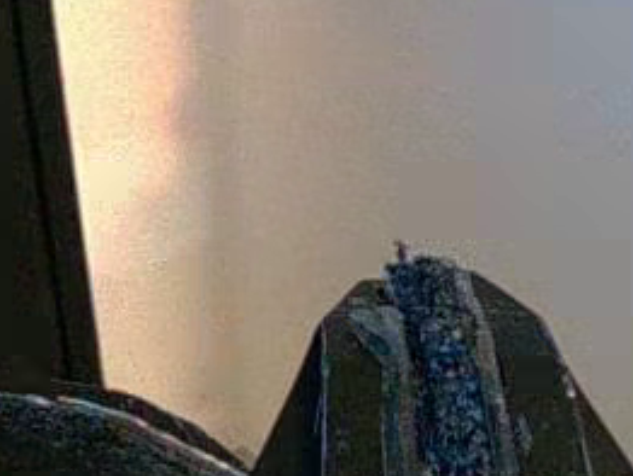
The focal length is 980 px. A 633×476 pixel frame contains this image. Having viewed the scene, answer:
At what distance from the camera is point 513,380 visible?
86 mm

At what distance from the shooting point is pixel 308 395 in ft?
0.29

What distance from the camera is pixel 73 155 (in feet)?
3.11

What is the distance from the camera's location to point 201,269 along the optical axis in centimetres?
105.7

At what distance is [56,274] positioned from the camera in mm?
971

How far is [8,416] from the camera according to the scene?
0.483 ft

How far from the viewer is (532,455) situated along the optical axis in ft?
0.26

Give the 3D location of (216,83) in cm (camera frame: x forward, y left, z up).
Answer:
(97.1, 10.0, 15.5)

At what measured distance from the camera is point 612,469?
80mm

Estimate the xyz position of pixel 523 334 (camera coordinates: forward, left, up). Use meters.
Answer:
(0.093, -0.020, -0.009)

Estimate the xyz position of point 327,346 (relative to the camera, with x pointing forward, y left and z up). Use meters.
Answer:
(0.093, -0.001, -0.010)

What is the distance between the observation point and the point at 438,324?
0.303 feet
